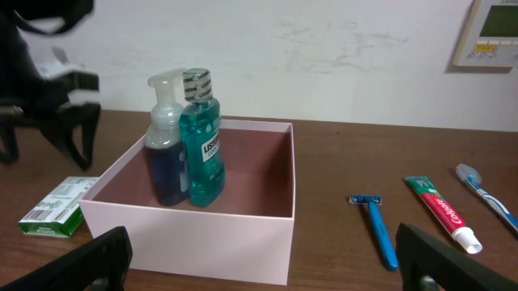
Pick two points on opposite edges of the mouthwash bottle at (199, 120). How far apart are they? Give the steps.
Physical size ~ 17.8 cm
Edge pixels: (196, 69), (206, 206)
Size in the image = sqrt((206 - 196)**2 + (206 - 69)**2) = 137 px
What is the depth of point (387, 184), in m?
0.410
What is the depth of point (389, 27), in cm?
51.4
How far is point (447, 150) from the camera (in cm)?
50.9
